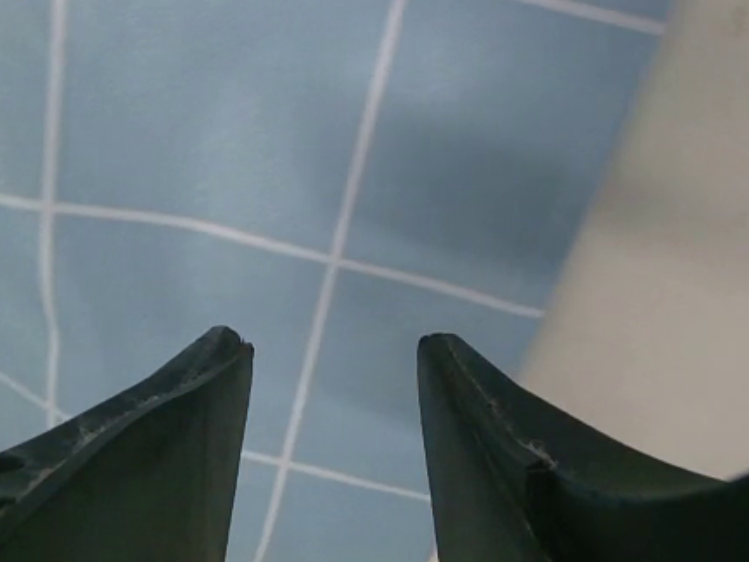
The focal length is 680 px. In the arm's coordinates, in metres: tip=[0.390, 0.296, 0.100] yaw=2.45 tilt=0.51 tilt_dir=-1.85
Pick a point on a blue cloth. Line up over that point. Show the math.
Blue cloth: at (134, 95)
Spot straight below the gripper: (390, 213)
Offset right in the picture: about -0.088 m
Offset up in the picture: about 0.035 m
Picture right, in the arm's axes = (cos(yaw), sin(yaw)) = (cos(2.45), sin(2.45)) = (-0.770, 0.638)
Picture up, in the arm's axes = (-sin(yaw), cos(yaw)) = (-0.638, -0.770)
Move = offset right * picture right + offset up * picture up = -0.088 * (-0.770, 0.638) + 0.035 * (-0.638, -0.770) = (0.045, -0.083) m
Goal = tip + move = (0.390, 0.296) + (0.045, -0.083) = (0.435, 0.213) m
Length of the move = sqrt(0.045^2 + (-0.083)^2) = 0.094 m
Already lined up (within 0.02 m)? 0.094 >= 0.02, so no
